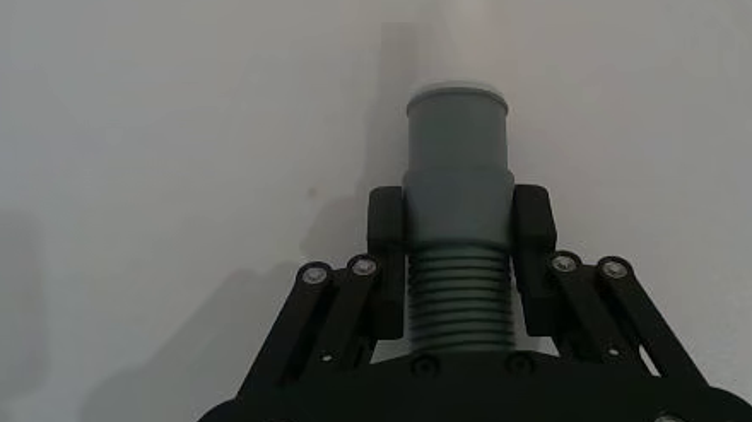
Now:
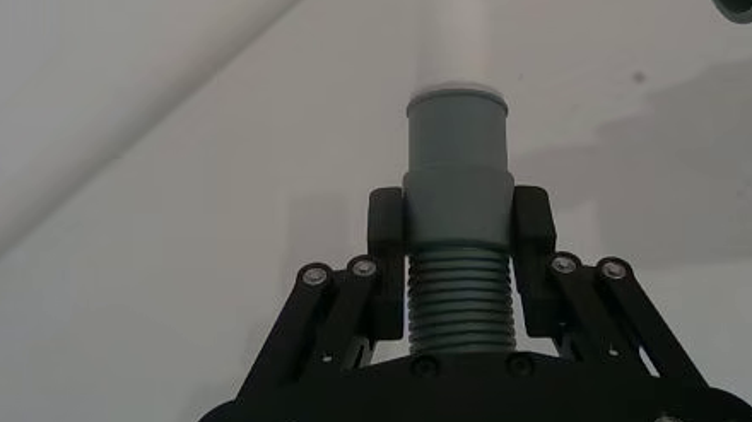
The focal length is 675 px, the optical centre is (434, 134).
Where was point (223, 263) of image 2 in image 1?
out of view
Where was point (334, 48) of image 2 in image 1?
out of view
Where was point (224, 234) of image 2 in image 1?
out of view
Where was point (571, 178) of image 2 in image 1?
out of view
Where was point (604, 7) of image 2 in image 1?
out of view
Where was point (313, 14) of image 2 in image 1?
out of view
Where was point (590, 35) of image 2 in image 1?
out of view
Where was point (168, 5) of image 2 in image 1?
out of view
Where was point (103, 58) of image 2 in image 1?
out of view
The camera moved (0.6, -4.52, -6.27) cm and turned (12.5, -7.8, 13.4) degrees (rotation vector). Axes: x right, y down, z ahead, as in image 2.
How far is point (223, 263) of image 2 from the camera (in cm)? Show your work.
Match in image 1: out of view, so can't triangulate
Estimated depth ~ 26.7 cm
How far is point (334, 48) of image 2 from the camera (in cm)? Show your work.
Match in image 1: out of view, so can't triangulate
Estimated depth ~ 32.9 cm
